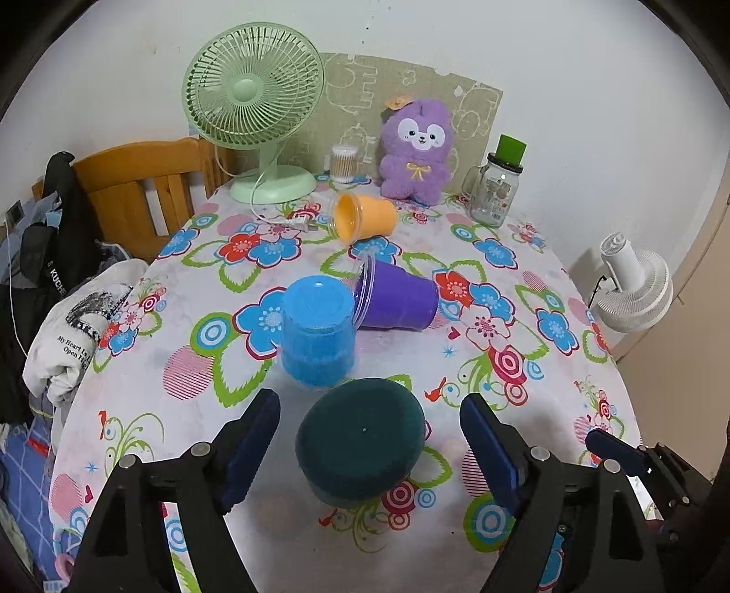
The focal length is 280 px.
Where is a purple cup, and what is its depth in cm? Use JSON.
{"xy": [391, 297], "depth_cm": 24.8}
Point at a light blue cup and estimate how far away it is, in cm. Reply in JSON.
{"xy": [320, 324], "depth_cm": 18.9}
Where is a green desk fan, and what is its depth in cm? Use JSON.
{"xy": [232, 112], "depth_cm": 28.4}
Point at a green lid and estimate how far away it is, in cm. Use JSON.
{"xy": [510, 151], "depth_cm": 39.3}
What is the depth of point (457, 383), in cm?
26.1
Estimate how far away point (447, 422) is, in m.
0.233
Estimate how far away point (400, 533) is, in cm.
16.4
